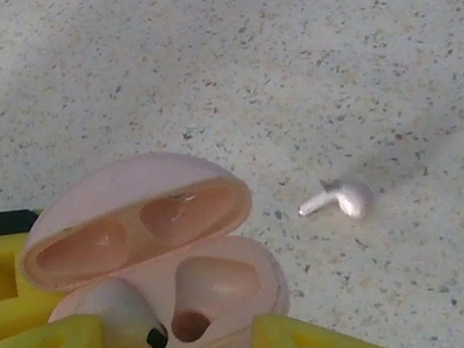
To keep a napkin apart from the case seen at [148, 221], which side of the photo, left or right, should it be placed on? Right
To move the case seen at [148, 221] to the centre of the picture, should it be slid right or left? Right
